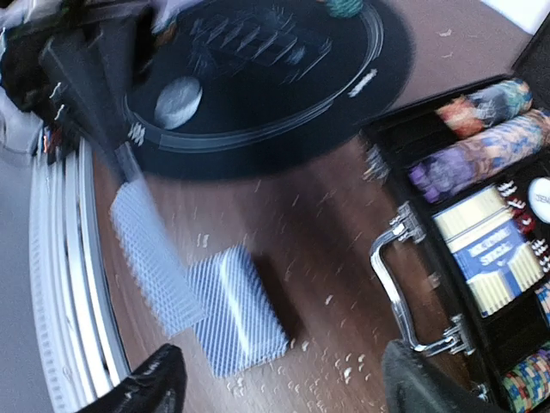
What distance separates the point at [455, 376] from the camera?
175 millimeters

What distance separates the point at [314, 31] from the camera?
357 millimeters

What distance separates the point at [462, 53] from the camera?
299 millimeters

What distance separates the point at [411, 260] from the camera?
221 millimeters

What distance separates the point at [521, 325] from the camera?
167 millimeters

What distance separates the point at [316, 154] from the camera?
277 millimeters

